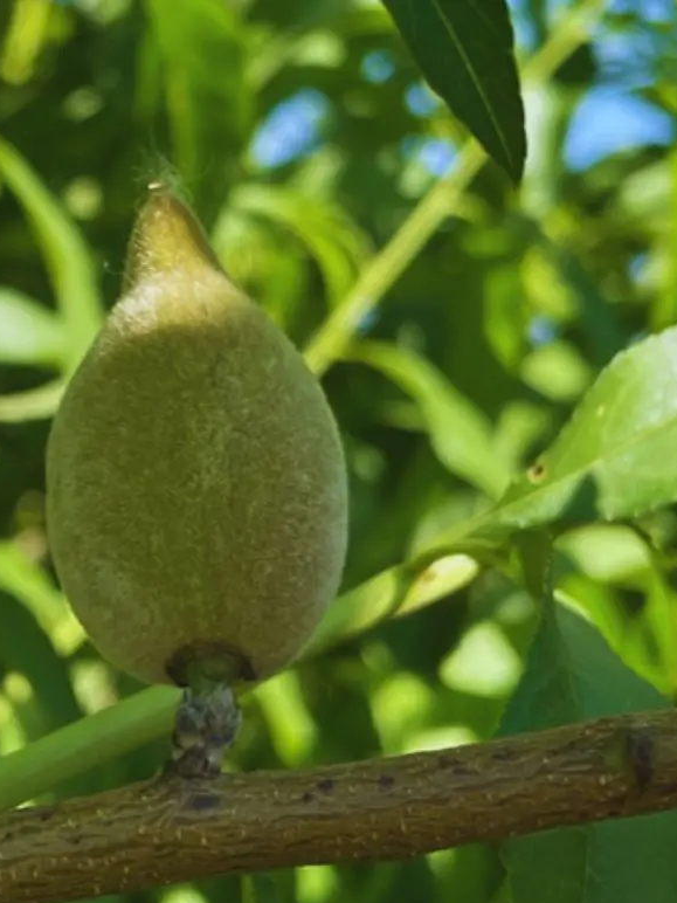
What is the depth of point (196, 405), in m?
0.290
